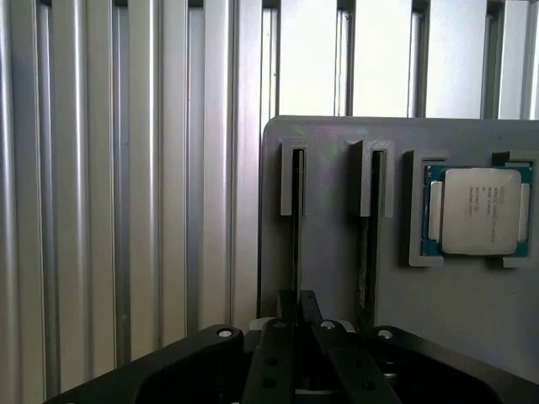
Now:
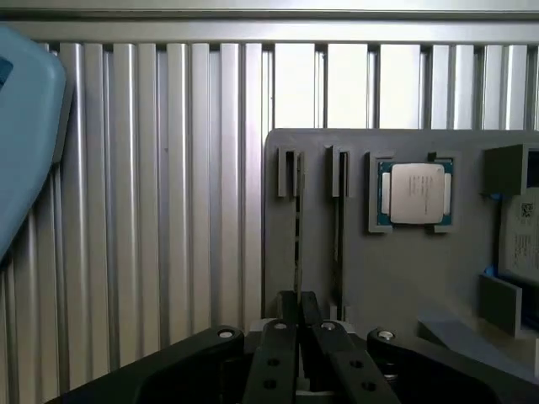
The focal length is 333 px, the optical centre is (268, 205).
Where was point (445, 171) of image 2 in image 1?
[522, 180]
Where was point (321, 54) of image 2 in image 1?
[344, 14]
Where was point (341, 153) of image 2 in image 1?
[375, 152]
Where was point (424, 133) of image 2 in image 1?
[490, 125]
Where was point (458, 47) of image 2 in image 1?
out of view
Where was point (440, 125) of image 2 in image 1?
[510, 115]
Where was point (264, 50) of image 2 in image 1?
[265, 8]
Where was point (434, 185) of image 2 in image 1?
[506, 200]
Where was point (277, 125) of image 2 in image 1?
[282, 111]
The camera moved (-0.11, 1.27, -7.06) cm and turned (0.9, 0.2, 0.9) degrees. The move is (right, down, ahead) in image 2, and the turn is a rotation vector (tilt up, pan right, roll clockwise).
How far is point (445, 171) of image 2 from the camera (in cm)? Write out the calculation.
In image 1: (522, 180)
Lens distortion: small
With the camera's turn undone = (522, 180) rotated by (-0.9, -0.2, -0.9) degrees = (519, 181)
Parallax in x = 519 - 445 = 74 px
Pixels from centre = 519 - 268 = 251 px
Depth = (focal length · move right - pixels from centre · move ahead) / parallax = (333 · (-0.11) - 251 · (-7.06)) / 74 = (-36.63 - (-1772.06)) / 74 = 1735.43 / 74 = 23.5 cm
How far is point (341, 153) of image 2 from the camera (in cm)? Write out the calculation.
In image 1: (375, 152)
Lens distortion: small
With the camera's turn undone = (375, 152) rotated by (-0.9, -0.2, -0.9) degrees = (373, 156)
Parallax in x = 373 - 341 = 32 px
Pixels from centre = 373 - 268 = 105 px
Depth = (focal length · move right - pixels from centre · move ahead) / parallax = (333 · (-0.11) - 105 · (-7.06)) / 32 = (-36.63 - (-741.3)) / 32 = 704.67 / 32 = 22.0 cm
